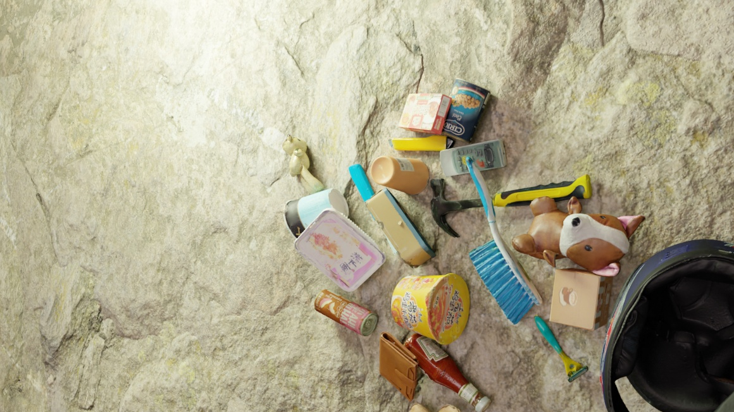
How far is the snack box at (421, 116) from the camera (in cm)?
117.9
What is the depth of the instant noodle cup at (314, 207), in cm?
132.7
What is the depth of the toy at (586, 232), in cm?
98.9
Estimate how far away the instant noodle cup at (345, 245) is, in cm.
127.3
